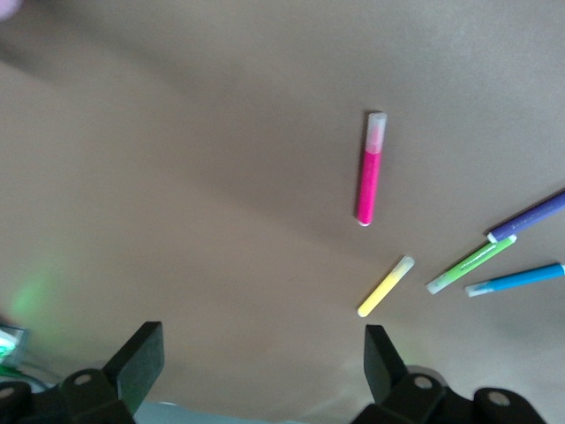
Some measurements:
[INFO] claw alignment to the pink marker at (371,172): right: 9.5 cm, up: 8.9 cm
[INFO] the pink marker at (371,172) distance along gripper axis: 18.3 cm
